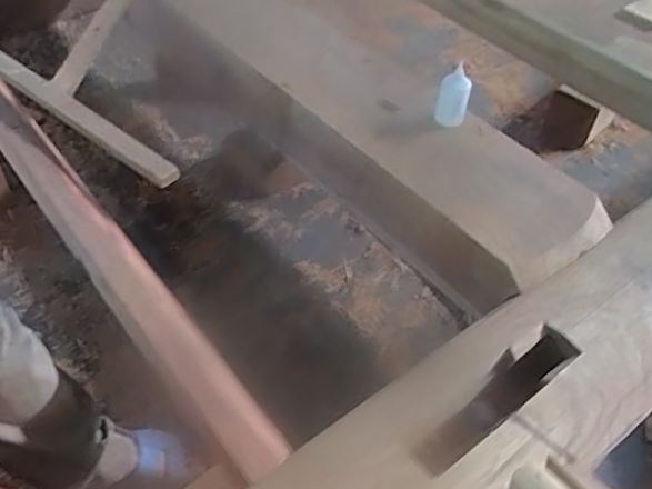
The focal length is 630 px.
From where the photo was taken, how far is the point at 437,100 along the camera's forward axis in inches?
45.29

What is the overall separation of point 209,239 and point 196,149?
304 millimetres

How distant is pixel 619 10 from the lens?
2.361 metres

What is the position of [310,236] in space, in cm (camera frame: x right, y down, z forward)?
(-3.6, -1.9, 143.9)

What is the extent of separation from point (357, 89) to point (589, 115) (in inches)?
29.05

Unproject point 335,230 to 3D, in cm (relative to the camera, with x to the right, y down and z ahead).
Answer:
(2.3, -3.2, 146.6)

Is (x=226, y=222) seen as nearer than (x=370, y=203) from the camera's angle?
No

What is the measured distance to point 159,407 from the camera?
112.9 centimetres

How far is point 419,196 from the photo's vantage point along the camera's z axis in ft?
3.385

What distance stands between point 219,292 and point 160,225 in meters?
0.249

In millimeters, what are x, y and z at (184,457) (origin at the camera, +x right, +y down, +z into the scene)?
(-236, 356, 1052)

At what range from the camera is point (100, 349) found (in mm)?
1201

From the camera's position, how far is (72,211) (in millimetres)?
978

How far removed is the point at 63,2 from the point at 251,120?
3.048 ft

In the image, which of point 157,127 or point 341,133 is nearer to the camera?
point 341,133

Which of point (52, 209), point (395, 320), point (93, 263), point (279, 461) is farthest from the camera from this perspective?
point (395, 320)

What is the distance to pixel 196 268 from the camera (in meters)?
1.392

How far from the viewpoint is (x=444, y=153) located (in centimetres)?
110.7

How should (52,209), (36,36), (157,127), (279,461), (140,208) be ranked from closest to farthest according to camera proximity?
(279,461)
(52,209)
(140,208)
(157,127)
(36,36)

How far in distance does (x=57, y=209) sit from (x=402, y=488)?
68.5cm

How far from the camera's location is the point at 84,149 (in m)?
1.557

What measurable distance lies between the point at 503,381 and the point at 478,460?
0.140 meters

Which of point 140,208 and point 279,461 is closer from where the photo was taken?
point 279,461
